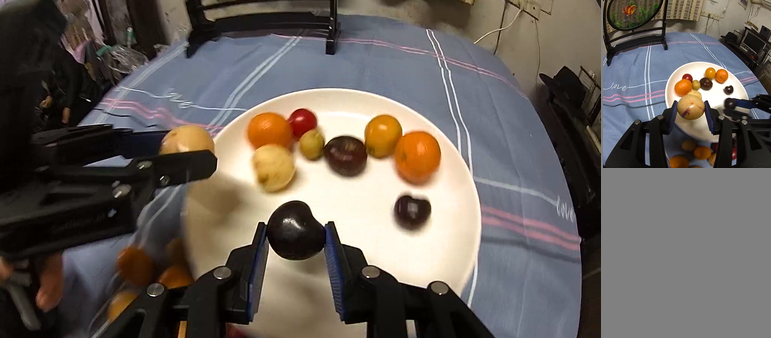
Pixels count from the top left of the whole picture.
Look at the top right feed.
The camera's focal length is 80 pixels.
How far into the scene is the blue striped tablecloth located at [626, 72], counting from the camera, in centimeters? Reply in plain English. From the look of it, the blue striped tablecloth located at [626, 72] is 23.2 cm from the camera.
How far into the scene is the pale yellow fruit located at [691, 106], counting from the camera, in centimeters? Reply in plain English. From the look of it, the pale yellow fruit located at [691, 106] is 9.6 cm from the camera.
How far into the scene is the spot at pixel [691, 126], counting from the camera, in centimeters? Reply in plain English. From the look of it, the spot at pixel [691, 126] is 15.6 cm from the camera.
How far into the scene is the spot at pixel [641, 63], counting from the camera, in centimeters? Reply in plain English. From the look of it, the spot at pixel [641, 63] is 27.4 cm from the camera.
